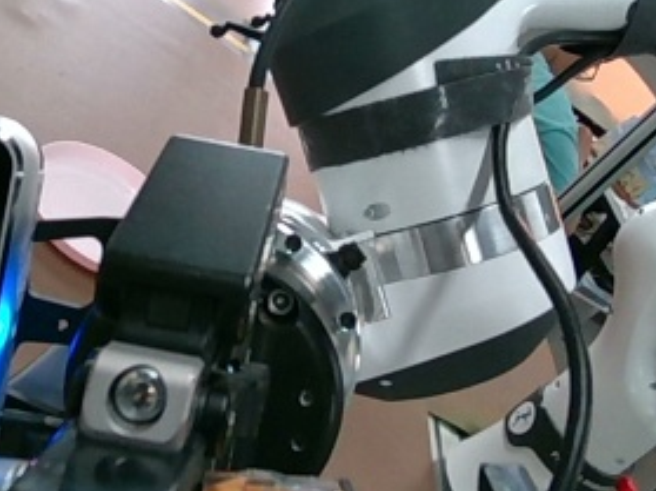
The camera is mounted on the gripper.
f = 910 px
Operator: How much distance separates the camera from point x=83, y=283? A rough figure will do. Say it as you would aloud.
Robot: Eighty-nine centimetres.
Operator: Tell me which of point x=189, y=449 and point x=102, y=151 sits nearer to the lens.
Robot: Point x=189, y=449.
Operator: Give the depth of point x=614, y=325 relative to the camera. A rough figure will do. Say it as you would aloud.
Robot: Ninety-nine centimetres.
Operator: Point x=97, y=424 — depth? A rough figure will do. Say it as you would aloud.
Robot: Fifteen centimetres.
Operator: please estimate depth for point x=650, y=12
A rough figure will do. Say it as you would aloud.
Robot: Forty-four centimetres.
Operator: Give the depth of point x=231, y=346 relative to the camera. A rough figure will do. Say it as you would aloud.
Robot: Eighteen centimetres.
